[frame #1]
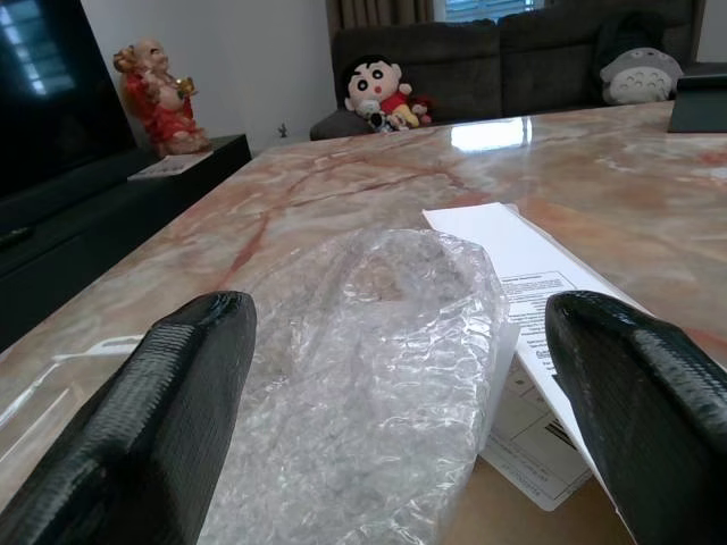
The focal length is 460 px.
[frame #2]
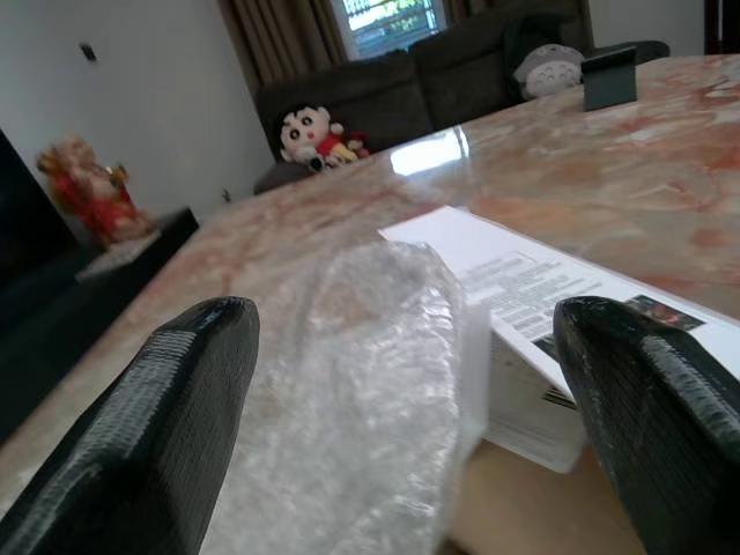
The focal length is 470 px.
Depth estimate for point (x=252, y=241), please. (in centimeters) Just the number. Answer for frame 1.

46.8

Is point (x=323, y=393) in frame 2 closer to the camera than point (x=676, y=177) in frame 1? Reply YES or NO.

YES.

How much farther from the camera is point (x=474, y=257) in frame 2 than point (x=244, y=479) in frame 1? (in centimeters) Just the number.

10.8

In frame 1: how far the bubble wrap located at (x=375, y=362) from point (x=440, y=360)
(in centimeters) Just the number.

2.5

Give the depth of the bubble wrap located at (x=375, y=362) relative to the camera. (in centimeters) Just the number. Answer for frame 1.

16.7

